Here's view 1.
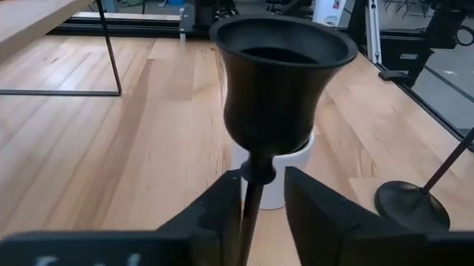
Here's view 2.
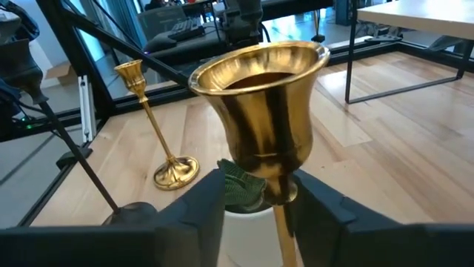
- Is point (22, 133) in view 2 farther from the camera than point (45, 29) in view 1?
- Yes.
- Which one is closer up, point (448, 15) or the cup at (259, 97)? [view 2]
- The cup at (259, 97).
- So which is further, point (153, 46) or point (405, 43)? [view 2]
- Point (153, 46).
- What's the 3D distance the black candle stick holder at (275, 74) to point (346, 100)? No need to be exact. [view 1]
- About 43 cm.
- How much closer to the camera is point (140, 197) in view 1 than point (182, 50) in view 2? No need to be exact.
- 55 cm.
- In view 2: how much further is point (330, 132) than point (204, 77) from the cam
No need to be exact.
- About 28 cm.
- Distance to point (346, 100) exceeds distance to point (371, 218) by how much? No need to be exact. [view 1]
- About 38 cm.
